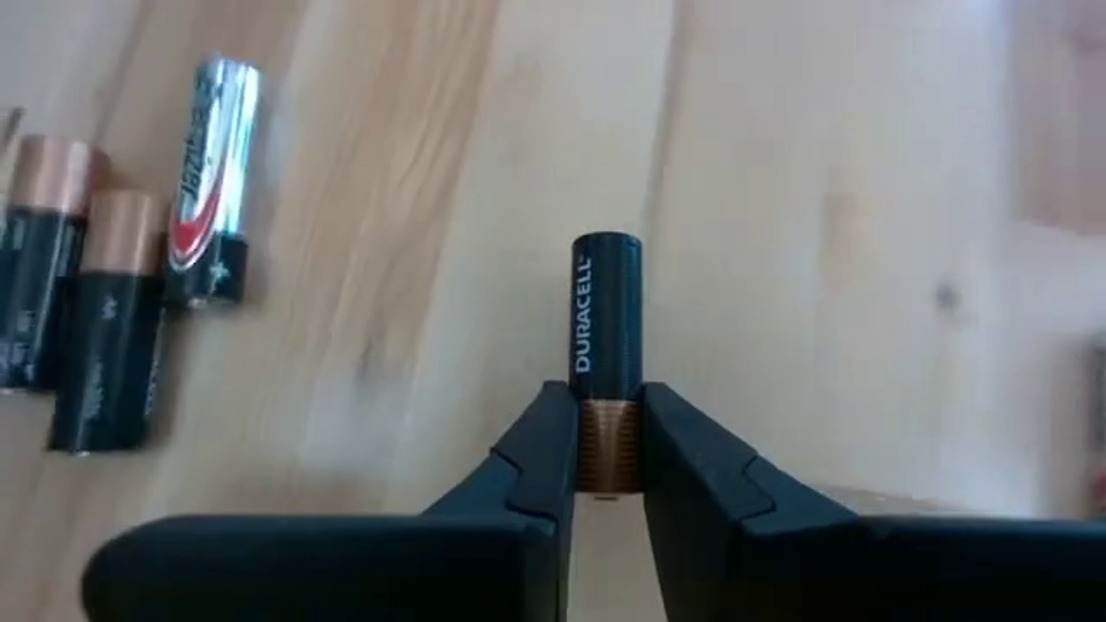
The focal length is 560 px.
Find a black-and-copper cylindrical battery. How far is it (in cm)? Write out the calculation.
Location: (113, 318)
Opposite edges: (97, 451), (133, 191)
Size in pixels = sqrt((133 - 97)**2 + (451 - 191)**2) = 262 px
Physical size ~ 4.8 cm
Distance from the camera = focal length * physical size / size in pixels = 560 * 4.8 / 262 = 10.3 cm
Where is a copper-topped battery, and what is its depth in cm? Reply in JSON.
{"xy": [128, 218], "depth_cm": 10.5}
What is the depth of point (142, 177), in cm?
11.7
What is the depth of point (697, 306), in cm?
12.7
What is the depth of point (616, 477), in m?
0.092
